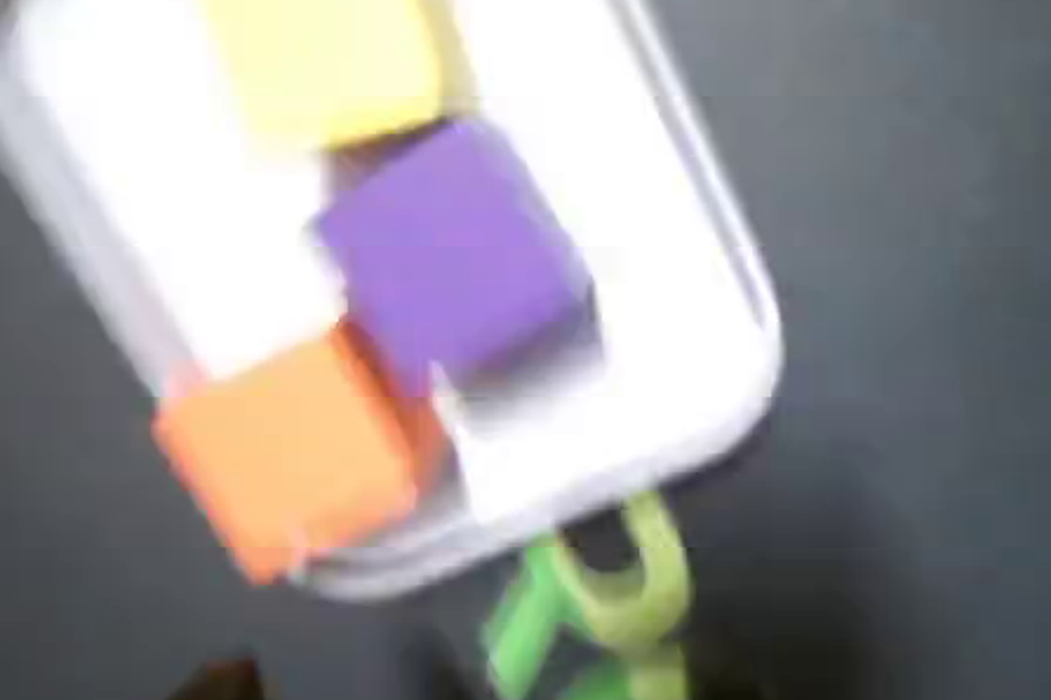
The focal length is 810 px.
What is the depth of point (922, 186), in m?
0.146
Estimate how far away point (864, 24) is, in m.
0.142
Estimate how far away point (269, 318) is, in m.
0.162
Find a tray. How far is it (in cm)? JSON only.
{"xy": [62, 27], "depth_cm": 15.5}
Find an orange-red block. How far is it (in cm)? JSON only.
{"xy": [297, 452], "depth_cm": 13.2}
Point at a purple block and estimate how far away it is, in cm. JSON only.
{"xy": [450, 250], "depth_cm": 12.5}
